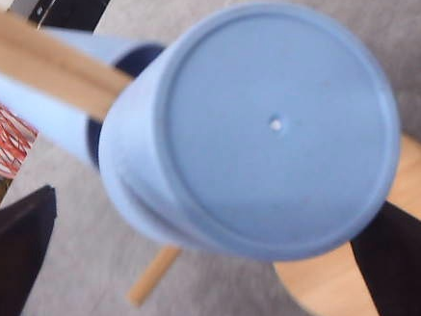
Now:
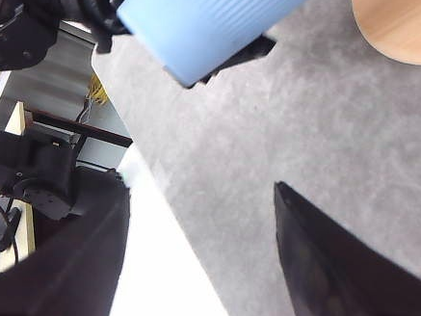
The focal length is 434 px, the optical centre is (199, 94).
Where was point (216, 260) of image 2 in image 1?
out of view
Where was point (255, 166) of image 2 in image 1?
out of view
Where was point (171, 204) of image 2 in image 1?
out of view
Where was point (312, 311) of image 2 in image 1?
on the gripper
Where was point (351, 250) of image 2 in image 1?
on the gripper
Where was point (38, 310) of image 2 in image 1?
on the gripper
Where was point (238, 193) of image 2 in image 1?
out of view
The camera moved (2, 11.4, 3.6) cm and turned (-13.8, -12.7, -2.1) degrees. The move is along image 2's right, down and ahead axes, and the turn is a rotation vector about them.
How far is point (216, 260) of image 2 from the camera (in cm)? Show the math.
Match in image 1: out of view, so can't triangulate
Estimated depth ≈ 37.1 cm
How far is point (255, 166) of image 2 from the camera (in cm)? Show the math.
Match in image 1: out of view, so can't triangulate
Estimated depth ≈ 36.9 cm
